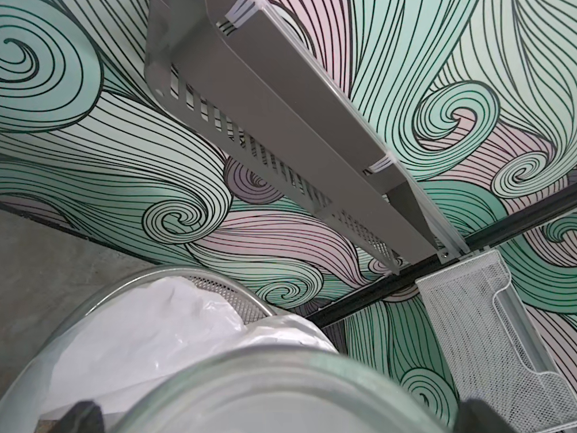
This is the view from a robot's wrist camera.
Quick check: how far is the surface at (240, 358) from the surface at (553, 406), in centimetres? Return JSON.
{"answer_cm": 70}
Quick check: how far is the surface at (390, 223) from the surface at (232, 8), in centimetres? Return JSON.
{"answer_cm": 25}
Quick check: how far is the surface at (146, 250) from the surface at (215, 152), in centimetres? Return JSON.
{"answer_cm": 23}
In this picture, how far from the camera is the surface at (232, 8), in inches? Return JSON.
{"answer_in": 13}
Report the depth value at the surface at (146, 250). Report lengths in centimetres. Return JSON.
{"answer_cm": 64}
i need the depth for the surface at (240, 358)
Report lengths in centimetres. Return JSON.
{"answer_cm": 9}
